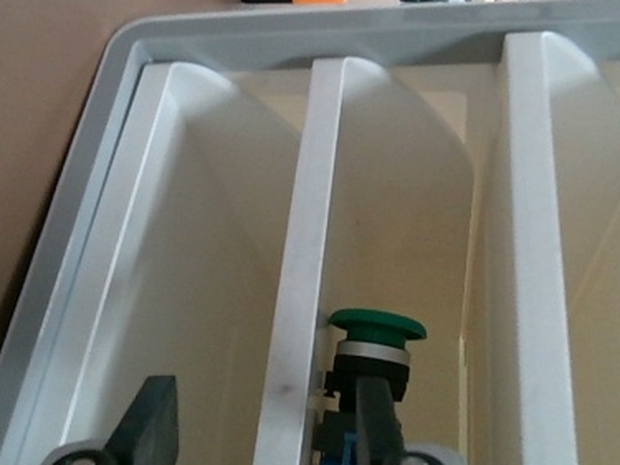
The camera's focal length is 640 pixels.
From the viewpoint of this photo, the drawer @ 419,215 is 31.0 cm away.
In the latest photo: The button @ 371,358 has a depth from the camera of 24.7 cm.
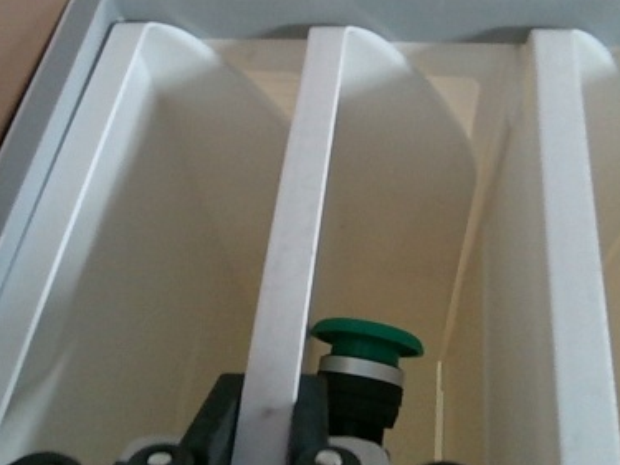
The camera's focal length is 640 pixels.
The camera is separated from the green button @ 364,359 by 21.6 cm.
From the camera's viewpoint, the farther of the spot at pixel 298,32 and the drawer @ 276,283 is the spot at pixel 298,32.
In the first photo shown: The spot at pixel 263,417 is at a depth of 18.3 cm.
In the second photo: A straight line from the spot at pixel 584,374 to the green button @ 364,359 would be 8.8 cm long.
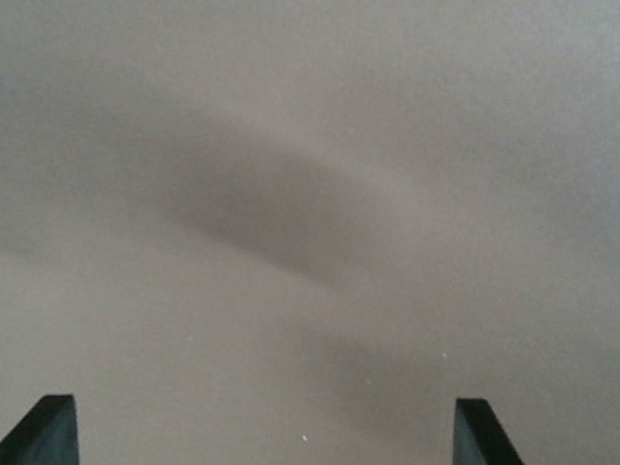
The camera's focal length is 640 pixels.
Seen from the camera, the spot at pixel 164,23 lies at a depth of 19.8 cm.
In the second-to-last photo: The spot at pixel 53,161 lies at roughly 18.0 cm from the camera.
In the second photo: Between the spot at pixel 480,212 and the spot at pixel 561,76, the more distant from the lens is the spot at pixel 480,212.
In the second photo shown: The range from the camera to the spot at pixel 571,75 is 17.9 cm.
